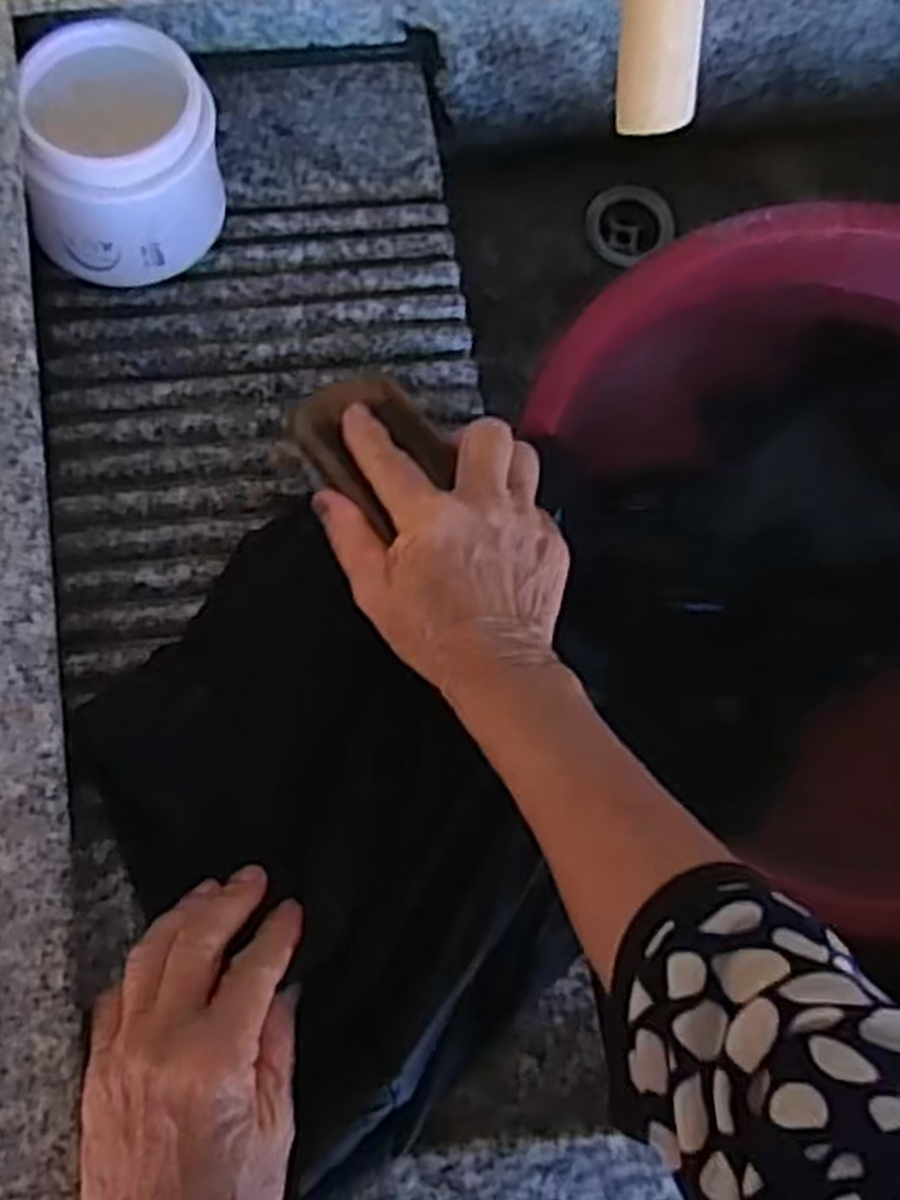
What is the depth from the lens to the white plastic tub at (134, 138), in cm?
49.1
